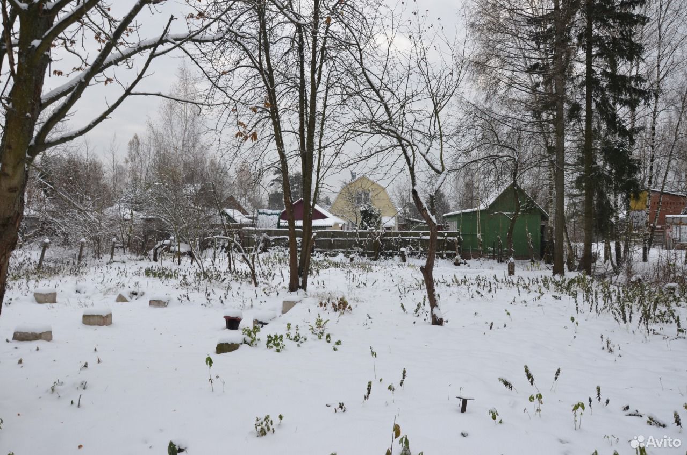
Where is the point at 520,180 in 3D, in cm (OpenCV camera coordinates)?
(706, -187, 1438)

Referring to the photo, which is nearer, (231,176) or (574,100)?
(231,176)

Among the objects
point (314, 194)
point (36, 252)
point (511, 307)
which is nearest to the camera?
point (511, 307)

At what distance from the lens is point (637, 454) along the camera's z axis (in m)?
2.40

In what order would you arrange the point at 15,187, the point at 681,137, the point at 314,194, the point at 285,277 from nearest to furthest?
the point at 15,187, the point at 314,194, the point at 285,277, the point at 681,137

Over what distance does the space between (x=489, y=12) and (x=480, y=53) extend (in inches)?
43.9

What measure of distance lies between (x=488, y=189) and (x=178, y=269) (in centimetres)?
1029

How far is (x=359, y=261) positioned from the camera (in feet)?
48.8

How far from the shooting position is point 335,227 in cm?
3000

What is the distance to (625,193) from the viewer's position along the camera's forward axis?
37.1 feet

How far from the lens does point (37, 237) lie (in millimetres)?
15320

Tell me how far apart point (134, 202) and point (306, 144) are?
12.5 m

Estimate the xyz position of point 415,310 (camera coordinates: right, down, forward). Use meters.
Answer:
(1.27, 1.46, 6.32)

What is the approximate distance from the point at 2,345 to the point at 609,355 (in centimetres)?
753

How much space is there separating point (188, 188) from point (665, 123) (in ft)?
73.6

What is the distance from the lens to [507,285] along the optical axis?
28.6ft

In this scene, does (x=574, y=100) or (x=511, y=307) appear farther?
(x=574, y=100)

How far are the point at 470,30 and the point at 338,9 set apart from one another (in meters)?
5.52

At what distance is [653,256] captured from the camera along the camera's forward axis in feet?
49.7

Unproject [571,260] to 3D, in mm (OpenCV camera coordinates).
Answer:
(8188, 1170, 12945)

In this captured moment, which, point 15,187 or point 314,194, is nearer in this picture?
point 15,187

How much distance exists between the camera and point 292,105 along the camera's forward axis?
23.6ft

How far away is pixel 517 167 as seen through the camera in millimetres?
10688
